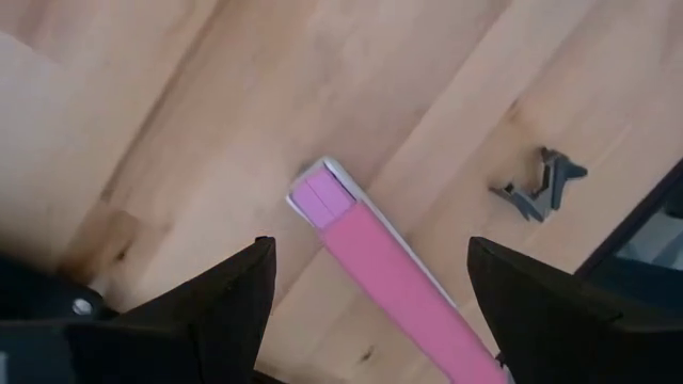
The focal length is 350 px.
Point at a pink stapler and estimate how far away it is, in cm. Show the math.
Position in the image: (395, 266)
Edges: (376, 302), (422, 263)
Size in pixels = sqrt((422 - 376)^2 + (302 - 263)^2) = 60 px
True size ≈ 3.3 cm
Depth = focal length * true size / size in pixels = 350 * 3.3 / 60 = 19.2 cm
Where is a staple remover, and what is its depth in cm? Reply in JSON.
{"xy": [539, 187], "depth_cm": 24.5}
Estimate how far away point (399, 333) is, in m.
0.27
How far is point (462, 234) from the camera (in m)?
0.25
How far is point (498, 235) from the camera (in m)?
0.26
